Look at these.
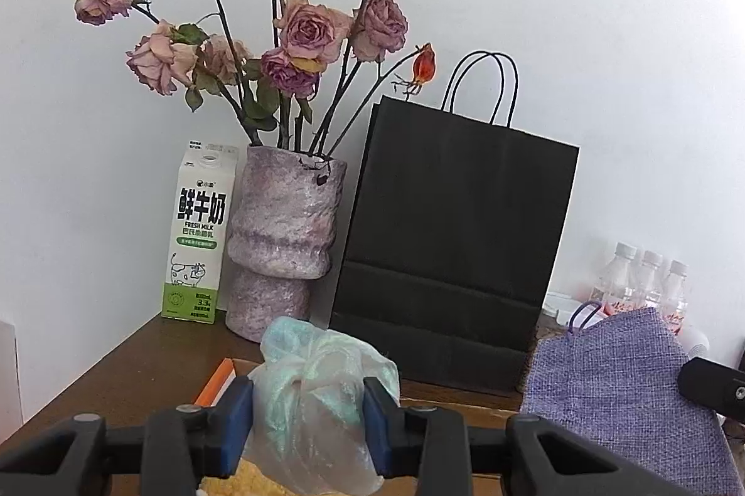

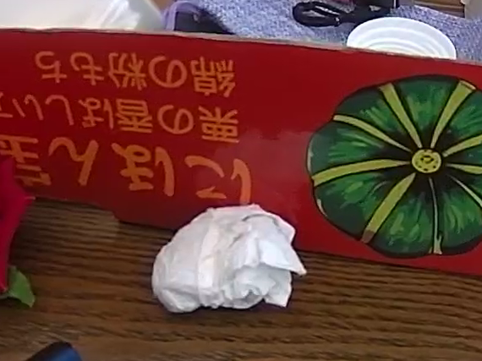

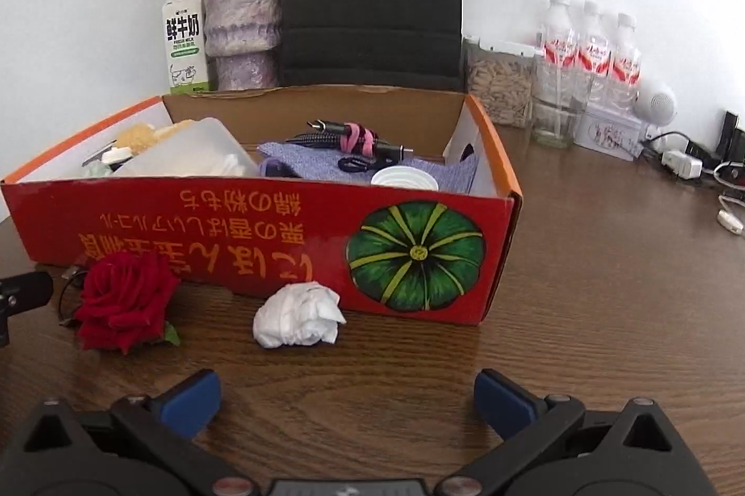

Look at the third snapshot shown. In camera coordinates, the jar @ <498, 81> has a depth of 46.3 cm.
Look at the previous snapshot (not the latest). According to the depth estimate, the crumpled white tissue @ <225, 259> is 16.3 cm from the camera.
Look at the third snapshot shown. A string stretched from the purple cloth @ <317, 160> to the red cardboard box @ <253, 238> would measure 10.0 cm.
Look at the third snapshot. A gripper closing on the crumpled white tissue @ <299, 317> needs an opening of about 2.9 cm.
